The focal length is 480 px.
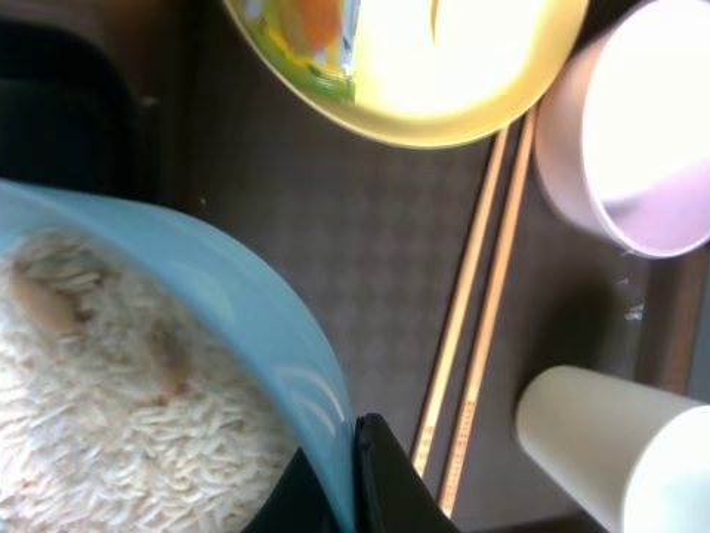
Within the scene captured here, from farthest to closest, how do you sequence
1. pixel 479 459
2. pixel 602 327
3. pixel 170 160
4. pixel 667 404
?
pixel 602 327 → pixel 479 459 → pixel 667 404 → pixel 170 160

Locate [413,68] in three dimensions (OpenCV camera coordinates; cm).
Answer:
(2.7, -9.2, 22.4)

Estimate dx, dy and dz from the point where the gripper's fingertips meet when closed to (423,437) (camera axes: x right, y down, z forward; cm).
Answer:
(4.0, 5.7, 16.0)

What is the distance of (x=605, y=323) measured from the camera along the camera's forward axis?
29.7 centimetres

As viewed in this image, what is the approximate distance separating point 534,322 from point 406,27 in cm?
17.1

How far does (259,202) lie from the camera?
0.209 m

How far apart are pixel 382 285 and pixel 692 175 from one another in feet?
0.602

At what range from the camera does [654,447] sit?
0.658 feet

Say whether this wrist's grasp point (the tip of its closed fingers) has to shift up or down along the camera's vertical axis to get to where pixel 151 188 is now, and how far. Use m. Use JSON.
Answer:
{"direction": "up", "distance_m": 0.065}

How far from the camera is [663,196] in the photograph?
272mm

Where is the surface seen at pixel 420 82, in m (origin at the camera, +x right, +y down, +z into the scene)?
(0.031, -0.086, 0.226)

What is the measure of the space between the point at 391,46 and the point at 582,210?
0.120 meters

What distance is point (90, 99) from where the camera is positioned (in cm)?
18.0

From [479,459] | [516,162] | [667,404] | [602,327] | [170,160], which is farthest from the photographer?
[602,327]

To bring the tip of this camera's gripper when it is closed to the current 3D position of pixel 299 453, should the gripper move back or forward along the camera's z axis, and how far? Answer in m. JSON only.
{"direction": "back", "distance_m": 0.020}

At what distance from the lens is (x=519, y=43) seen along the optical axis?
239 millimetres

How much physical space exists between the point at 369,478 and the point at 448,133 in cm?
18.6

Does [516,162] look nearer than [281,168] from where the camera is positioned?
No

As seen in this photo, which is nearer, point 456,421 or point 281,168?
point 281,168

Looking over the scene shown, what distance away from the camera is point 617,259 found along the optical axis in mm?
293

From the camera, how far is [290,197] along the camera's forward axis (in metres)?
0.214

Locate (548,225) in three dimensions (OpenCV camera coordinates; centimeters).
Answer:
(10.8, -2.3, 27.0)

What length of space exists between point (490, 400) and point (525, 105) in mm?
158

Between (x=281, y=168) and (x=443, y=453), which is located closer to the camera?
(x=281, y=168)

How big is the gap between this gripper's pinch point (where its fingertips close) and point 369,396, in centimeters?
15.1

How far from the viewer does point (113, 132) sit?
0.184 m

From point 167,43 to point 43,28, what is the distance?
5.3cm
